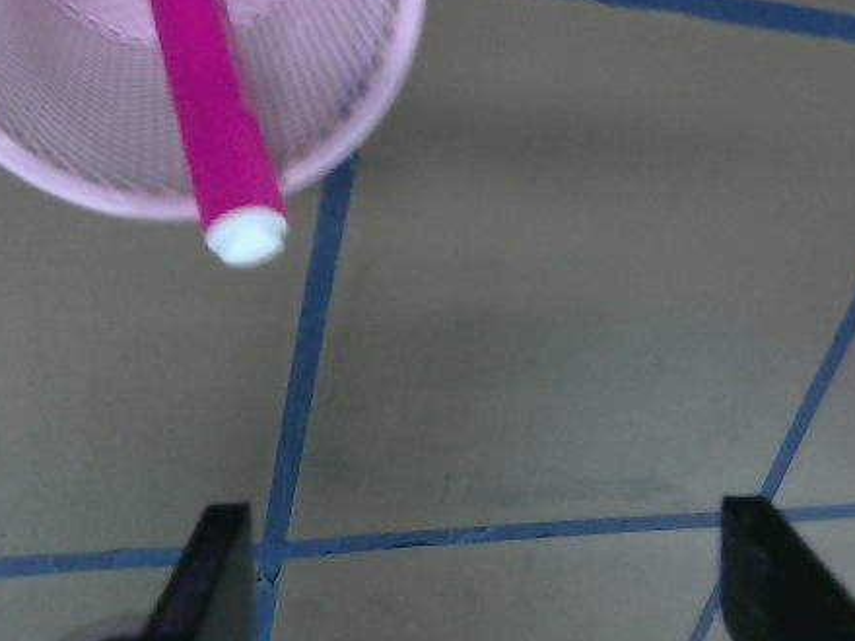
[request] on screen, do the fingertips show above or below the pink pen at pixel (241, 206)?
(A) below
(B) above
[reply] (A)
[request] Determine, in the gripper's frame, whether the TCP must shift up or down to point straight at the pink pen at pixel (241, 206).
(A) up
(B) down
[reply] (A)
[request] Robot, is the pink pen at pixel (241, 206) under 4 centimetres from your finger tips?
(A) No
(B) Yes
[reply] (A)
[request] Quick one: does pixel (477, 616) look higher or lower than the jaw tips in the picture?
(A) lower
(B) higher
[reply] (A)
